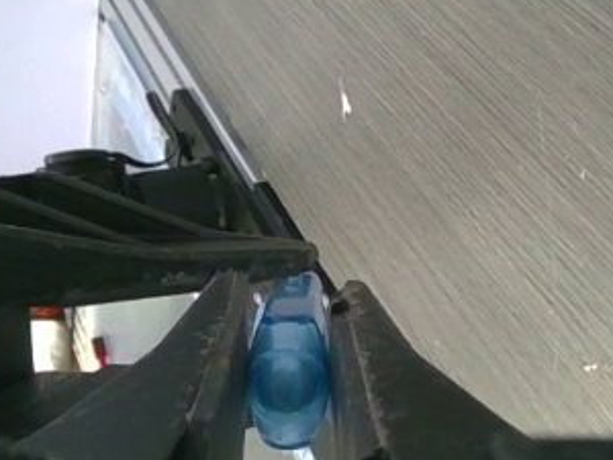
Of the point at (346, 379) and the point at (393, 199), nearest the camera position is the point at (346, 379).
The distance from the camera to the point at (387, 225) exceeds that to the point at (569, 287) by 105 mm.
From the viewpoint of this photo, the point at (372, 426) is 84 mm away.
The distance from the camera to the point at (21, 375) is 205 mm.
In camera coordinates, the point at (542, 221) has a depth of 337 mm.
